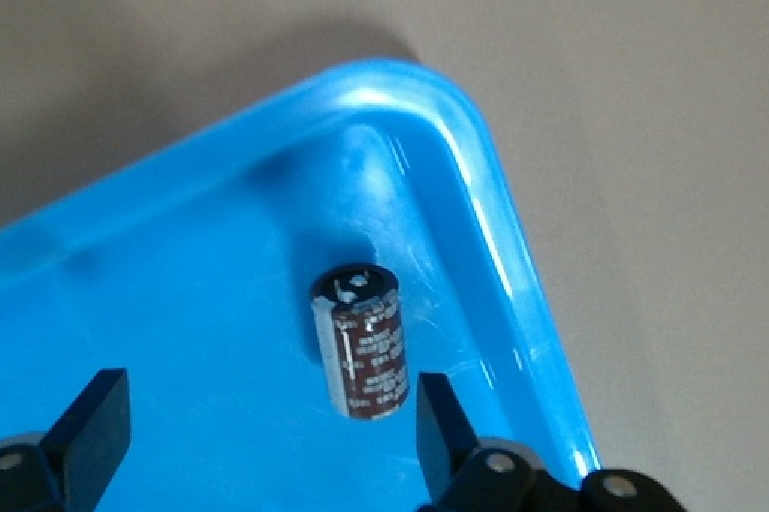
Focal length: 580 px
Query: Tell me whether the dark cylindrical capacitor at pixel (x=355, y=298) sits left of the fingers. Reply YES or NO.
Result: NO
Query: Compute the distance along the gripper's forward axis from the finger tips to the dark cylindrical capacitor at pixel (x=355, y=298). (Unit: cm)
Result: Approximately 3.0 centimetres.
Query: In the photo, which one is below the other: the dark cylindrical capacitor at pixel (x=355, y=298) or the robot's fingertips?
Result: The robot's fingertips.
